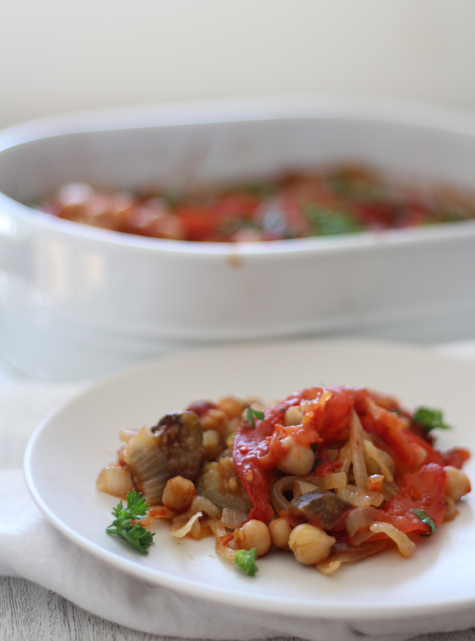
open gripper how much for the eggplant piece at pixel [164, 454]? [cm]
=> The eggplant piece at pixel [164, 454]: about 2.3cm.
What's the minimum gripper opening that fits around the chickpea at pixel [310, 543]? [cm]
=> The chickpea at pixel [310, 543]: about 1.1cm.
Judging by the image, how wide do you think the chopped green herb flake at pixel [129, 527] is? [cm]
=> Looks like 1.2cm.
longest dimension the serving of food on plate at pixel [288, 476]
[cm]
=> Best guess, 11.6cm.
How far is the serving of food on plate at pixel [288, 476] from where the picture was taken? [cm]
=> Maybe 31.5cm.
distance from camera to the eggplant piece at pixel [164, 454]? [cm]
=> Roughly 31.6cm.
